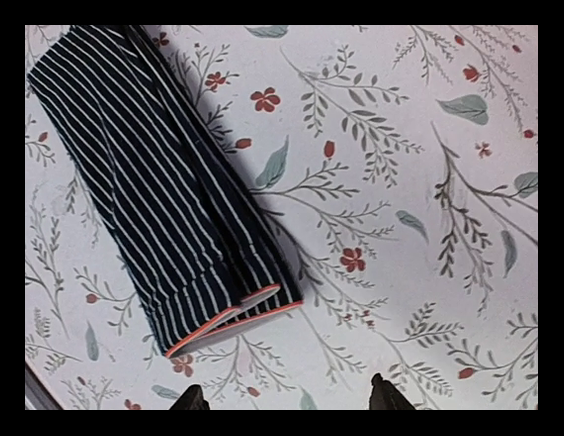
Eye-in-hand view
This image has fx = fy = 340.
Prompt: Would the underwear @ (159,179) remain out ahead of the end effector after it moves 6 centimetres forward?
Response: yes

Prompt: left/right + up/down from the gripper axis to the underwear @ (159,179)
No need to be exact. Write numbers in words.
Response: left: seven centimetres / up: four centimetres

